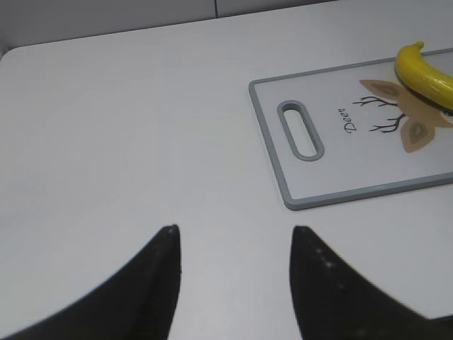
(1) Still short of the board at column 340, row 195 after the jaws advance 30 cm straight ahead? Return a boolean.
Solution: false
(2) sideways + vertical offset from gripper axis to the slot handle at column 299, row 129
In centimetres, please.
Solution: right 8.9 cm / down 5.1 cm
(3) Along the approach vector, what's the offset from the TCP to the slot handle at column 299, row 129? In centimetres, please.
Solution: roughly 34.6 cm
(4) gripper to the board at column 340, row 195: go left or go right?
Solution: right
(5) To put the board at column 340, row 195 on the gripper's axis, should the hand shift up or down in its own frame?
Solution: down
